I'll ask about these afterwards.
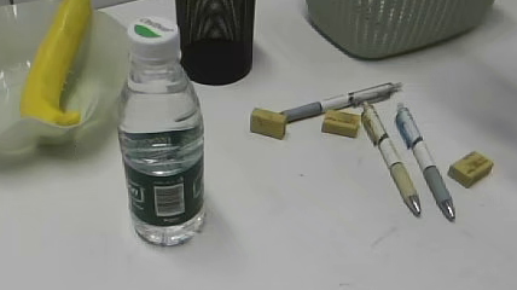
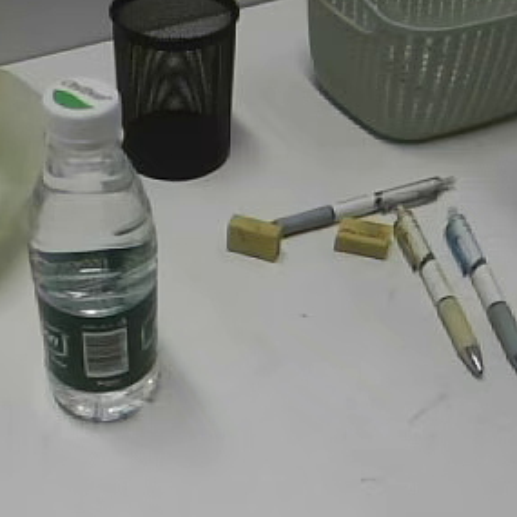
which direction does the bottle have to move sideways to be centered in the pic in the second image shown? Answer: right
